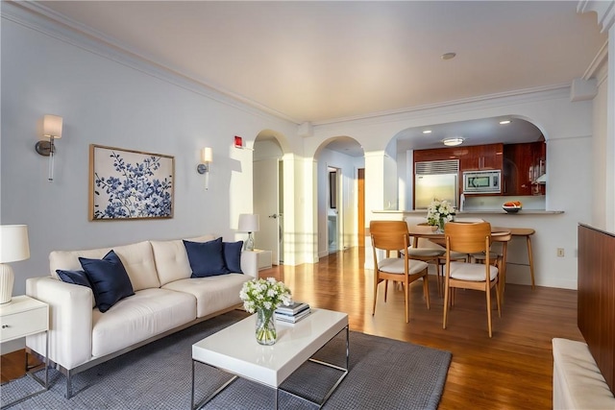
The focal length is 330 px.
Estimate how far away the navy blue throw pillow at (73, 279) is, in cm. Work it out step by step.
Edges: (56, 272), (88, 279)
Actual span ~ 22.6 cm
Apparent span = sqrt((88 - 56)**2 + (279 - 272)**2) = 33 px
Depth = focal length * actual span / apparent span = 330 * 22.6 / 33 = 226.0 cm
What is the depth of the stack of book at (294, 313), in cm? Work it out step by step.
Edges: (275, 318), (310, 307)
Actual span ~ 25.0 cm
Apparent span = sqrt((310 - 275)**2 + (318 - 307)**2) = 37 px
Depth = focal length * actual span / apparent span = 330 * 25.0 / 37 = 223.0 cm
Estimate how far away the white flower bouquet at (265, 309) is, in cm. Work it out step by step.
Edges: (267, 277), (267, 345)
Actual span ~ 38.1 cm
Apparent span = 345 - 277 = 68 px
Depth = focal length * actual span / apparent span = 330 * 38.1 / 68 = 184.9 cm
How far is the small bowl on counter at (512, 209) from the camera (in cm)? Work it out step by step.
Edges: (502, 208), (521, 209)
Actual span ~ 26.4 cm
Apparent span = sqrt((521 - 502)**2 + (209 - 208)**2) = 19 px
Depth = focal length * actual span / apparent span = 330 * 26.4 / 19 = 458.5 cm
